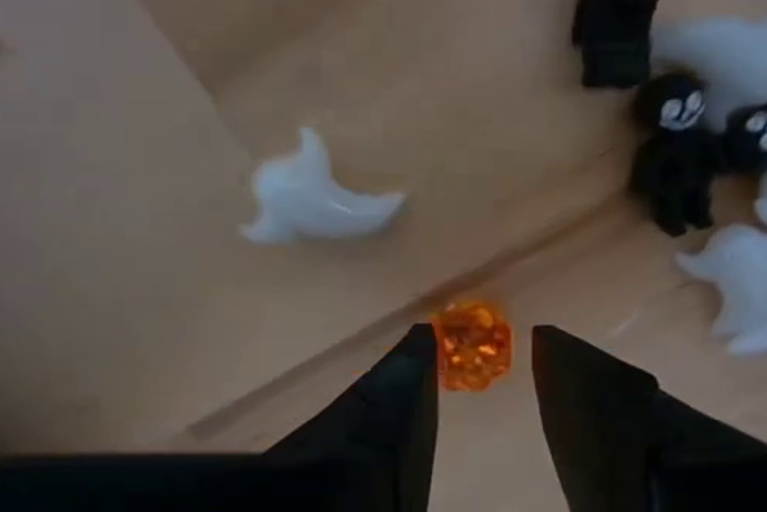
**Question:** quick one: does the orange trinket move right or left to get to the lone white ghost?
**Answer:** left

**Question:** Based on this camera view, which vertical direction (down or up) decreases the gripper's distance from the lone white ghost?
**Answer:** up

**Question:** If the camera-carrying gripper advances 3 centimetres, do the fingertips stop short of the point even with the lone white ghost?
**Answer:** no

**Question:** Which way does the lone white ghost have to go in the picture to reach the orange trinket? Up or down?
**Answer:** down

